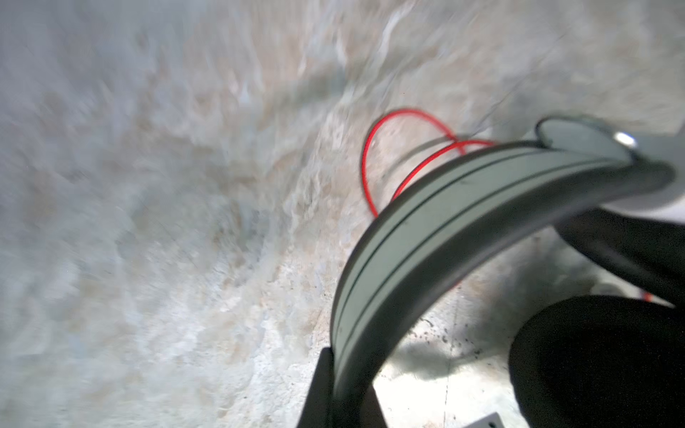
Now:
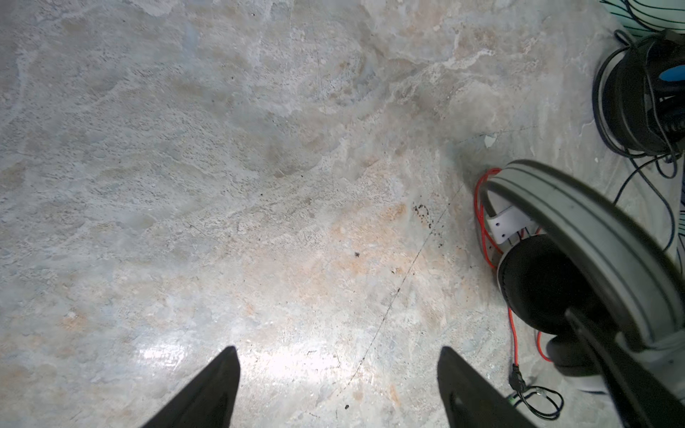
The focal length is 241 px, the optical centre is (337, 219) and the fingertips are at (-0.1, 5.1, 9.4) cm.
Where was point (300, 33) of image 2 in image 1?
[157, 247]
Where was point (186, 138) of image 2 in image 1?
out of view
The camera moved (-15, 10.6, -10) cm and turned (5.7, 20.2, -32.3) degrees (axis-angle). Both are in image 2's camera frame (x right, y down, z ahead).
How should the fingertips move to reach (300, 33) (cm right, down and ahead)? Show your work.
Match in image 1: (157, 247)
Lens distortion: small
Corrected for the turn = (157, 247) rotated by (-5.7, -20.2, 32.3) degrees = (-12, 111)
Parallax in x = -12 - 300 = -312 px
Pixels from centre = -12 - 337 = -349 px
Depth = (focal length * move right - pixels from centre * move ahead) / parallax = (241 * (-15) - (-349) * (-10)) / (-312) = (-3615 - 3490) / (-312) = -7105 / (-312) = 22.8 cm
Right of the camera ≈ -3.5 cm
Down from the camera ≈ -16.6 cm
From the fingertips = (right, down, depth) - fingertips = (-3.5, -16.6, 22.8) - (-0.1, 5.1, 9.4) = (-3.4, -21.7, 13.4) cm
Is that point where the fingertips would close? no
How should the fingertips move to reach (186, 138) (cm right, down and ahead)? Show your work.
Match in image 1: out of view, so can't triangulate
Depth by eye ≈ 19.4 cm
Right of the camera ≈ -12.2 cm
Down from the camera ≈ -6.2 cm
From the fingertips = (right, down, depth) - fingertips = (-12.2, -6.2, 19.4) - (-0.1, 5.1, 9.4) = (-12.1, -11.3, 10.0) cm
Is that point where the fingertips would close? no
